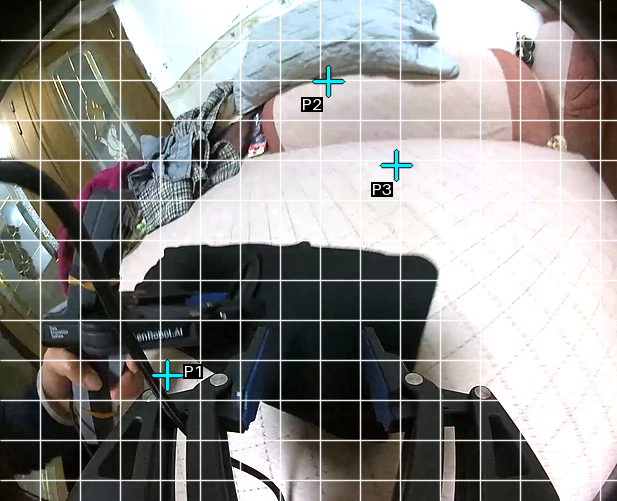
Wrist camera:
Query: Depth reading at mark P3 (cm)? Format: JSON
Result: {"answer_cm": 33.3}
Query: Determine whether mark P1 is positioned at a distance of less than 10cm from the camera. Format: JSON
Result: {"answer": false}
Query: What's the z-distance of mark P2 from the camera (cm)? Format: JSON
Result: {"answer_cm": 45.0}
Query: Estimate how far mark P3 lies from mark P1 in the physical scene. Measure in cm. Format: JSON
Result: {"answer_cm": 43.2}
